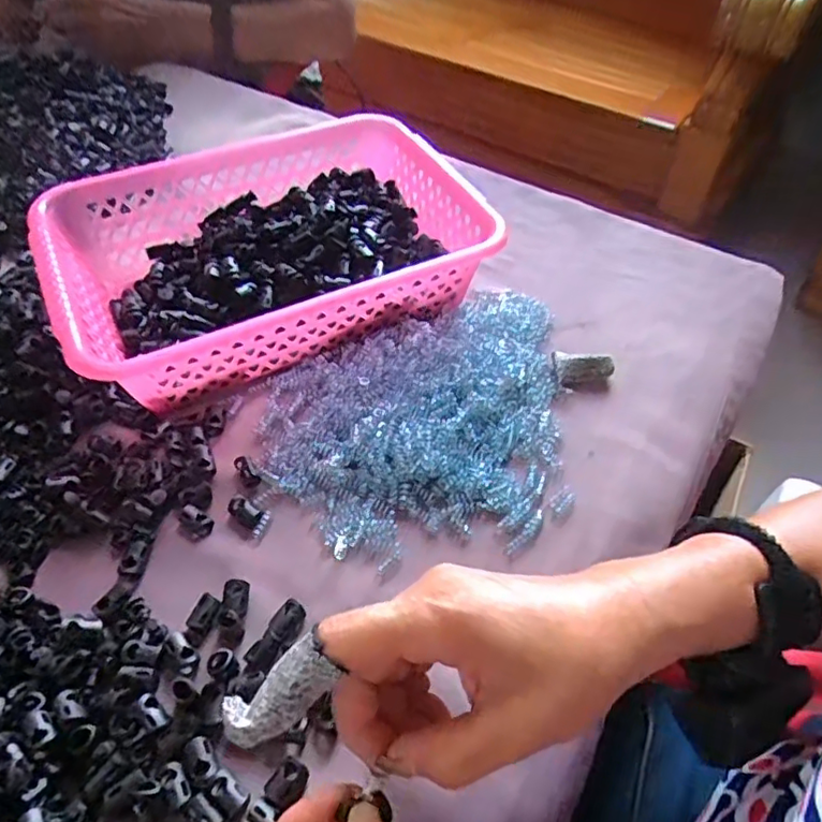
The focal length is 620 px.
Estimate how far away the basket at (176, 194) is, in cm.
48.7
